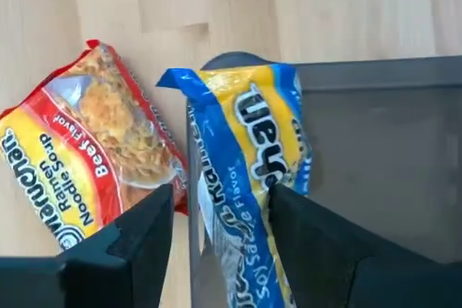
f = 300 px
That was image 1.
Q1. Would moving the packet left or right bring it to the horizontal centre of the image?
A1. right

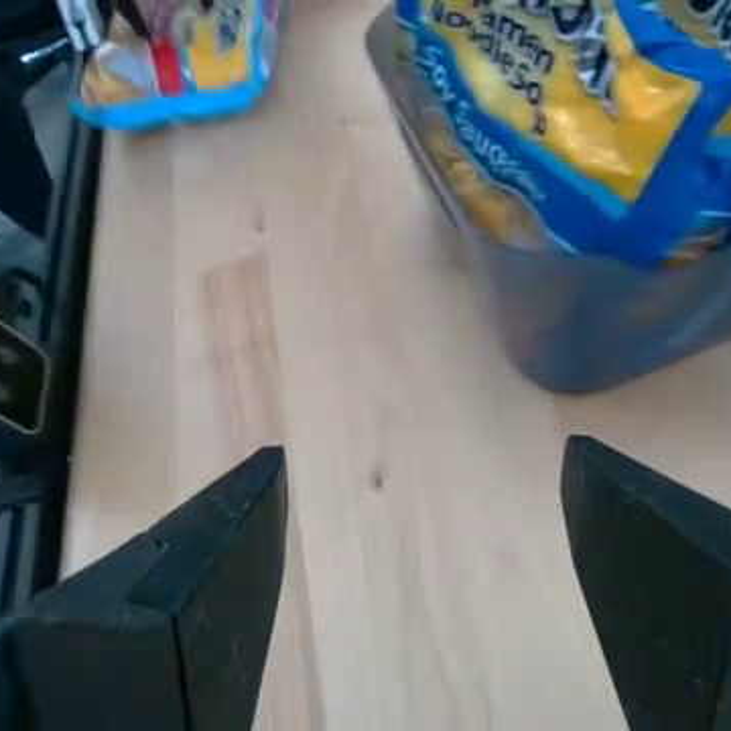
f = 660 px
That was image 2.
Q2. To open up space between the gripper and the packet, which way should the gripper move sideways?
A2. left

